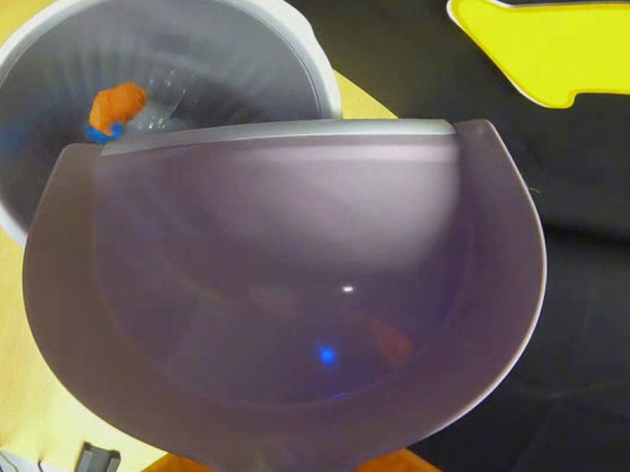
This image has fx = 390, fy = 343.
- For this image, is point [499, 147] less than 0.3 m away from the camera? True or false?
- true
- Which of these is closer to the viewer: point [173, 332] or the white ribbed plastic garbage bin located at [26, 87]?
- point [173, 332]
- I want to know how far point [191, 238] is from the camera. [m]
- about 0.165 m
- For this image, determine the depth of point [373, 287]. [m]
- about 0.163 m
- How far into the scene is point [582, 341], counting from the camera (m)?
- about 0.444 m
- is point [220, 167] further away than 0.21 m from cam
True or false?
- false
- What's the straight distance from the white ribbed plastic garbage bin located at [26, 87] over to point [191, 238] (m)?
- about 0.194 m
